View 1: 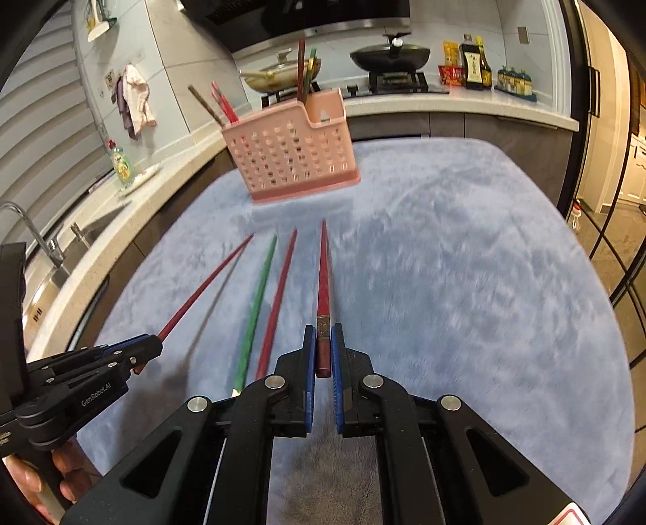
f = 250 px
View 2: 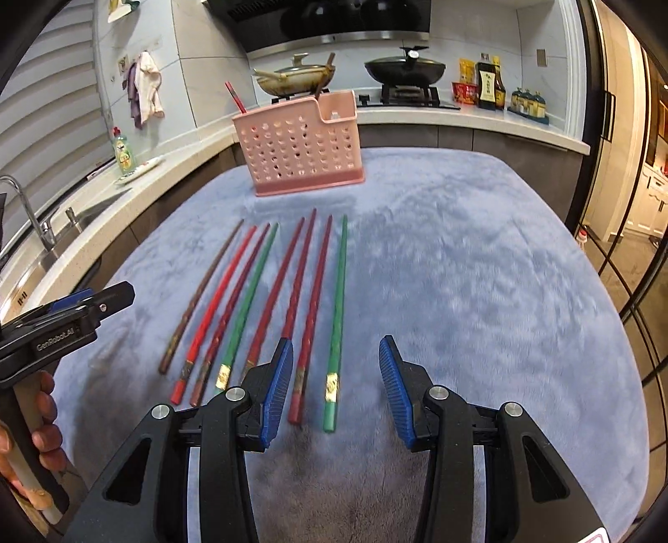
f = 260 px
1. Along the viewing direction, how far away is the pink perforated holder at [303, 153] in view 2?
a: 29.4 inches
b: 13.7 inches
b
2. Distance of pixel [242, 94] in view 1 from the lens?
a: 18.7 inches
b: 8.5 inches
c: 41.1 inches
c
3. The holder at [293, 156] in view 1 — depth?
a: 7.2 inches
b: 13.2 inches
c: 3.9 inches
b
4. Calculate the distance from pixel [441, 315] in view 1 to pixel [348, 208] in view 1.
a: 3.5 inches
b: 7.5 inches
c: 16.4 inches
b
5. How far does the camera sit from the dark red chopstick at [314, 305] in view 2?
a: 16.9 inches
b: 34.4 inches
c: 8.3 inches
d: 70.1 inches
c
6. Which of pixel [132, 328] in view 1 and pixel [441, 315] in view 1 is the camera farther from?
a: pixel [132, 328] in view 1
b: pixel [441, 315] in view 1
a
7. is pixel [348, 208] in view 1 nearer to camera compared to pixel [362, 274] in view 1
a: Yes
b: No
b
